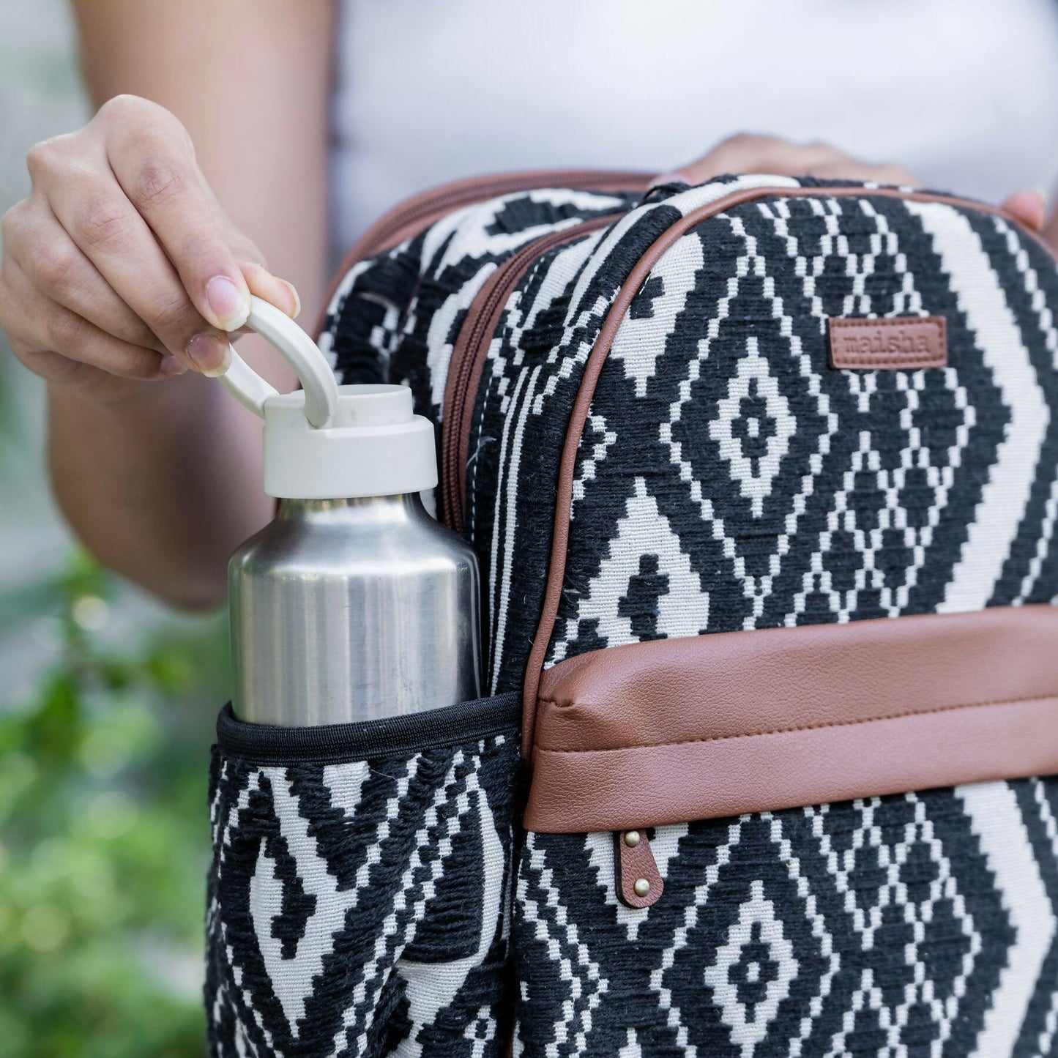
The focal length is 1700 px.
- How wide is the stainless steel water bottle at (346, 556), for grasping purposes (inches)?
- 2.7 inches
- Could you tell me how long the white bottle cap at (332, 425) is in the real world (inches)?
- 2.7 inches
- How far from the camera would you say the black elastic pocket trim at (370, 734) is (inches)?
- 19.5 inches
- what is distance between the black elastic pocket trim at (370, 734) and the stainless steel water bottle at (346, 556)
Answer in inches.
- 2.1 inches
